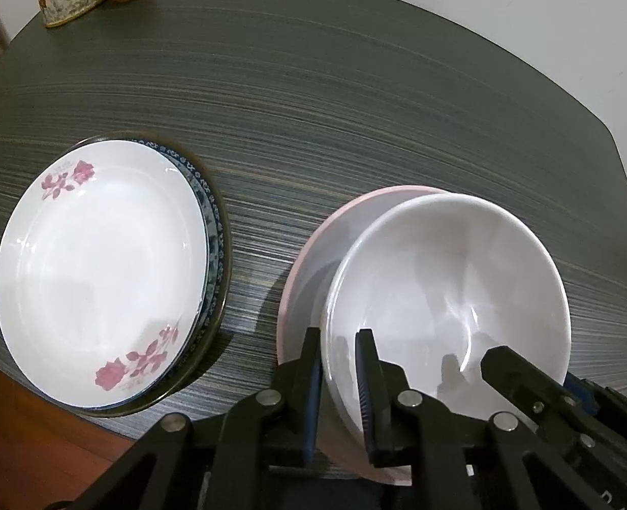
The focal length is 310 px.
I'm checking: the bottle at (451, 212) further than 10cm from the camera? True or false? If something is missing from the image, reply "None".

None

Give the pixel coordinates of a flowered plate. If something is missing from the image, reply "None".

(100, 269)

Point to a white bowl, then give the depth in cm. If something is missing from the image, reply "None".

(445, 289), 15.3cm

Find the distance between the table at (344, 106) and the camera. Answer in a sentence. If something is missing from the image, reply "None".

The depth is 25.7cm.

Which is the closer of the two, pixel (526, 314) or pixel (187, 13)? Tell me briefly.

Looks like pixel (526, 314).

